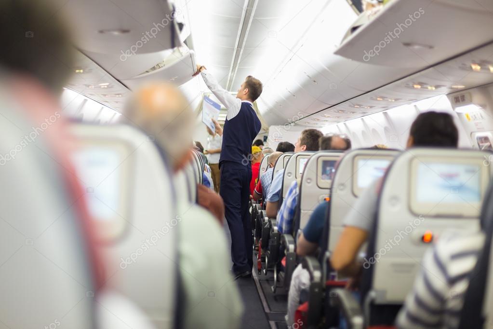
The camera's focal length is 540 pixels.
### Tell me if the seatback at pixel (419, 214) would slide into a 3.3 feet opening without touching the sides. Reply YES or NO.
YES

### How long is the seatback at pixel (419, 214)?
2.5 feet

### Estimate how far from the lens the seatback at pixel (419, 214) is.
7.7 feet

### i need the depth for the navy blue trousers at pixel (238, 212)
15.0 feet

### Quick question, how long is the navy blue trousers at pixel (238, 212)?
3.1 feet

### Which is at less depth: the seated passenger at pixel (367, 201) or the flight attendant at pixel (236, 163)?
the seated passenger

